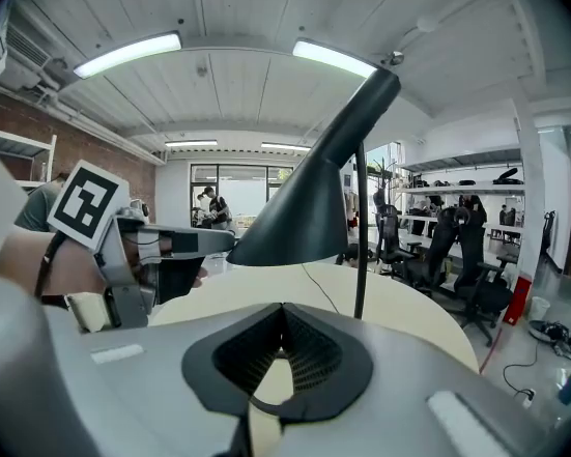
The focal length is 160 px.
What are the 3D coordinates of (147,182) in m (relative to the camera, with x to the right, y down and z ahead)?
(-3.331, -1.110, 2.984)

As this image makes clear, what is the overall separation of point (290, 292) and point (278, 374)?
11.28 inches

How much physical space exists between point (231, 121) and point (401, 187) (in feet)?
9.340

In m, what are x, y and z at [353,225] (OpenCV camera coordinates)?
(1.957, -0.090, 4.280)

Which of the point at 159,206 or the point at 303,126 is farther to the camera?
the point at 159,206

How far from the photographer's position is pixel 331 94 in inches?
63.94

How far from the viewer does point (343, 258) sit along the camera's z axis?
55.94 inches

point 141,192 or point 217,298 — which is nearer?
point 217,298

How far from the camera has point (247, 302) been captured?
45.9 cm

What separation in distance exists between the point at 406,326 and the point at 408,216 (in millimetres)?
2060

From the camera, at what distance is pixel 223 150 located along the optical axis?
3482mm

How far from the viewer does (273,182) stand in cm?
383.9

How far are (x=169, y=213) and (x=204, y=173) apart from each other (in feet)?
4.550

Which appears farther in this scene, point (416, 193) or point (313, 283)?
point (416, 193)

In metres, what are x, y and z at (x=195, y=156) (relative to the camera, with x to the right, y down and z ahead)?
(-2.212, -1.764, 3.344)

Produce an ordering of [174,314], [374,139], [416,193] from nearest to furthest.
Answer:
[174,314], [416,193], [374,139]

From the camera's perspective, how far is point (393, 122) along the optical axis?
195.1 cm

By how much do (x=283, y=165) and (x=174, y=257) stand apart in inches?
158.48

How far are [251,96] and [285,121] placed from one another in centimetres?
80.8

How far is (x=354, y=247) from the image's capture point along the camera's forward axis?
1.324 meters

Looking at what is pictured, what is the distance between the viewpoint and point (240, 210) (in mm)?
3751

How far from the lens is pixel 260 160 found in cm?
366.0

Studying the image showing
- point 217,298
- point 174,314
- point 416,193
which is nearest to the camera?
point 174,314
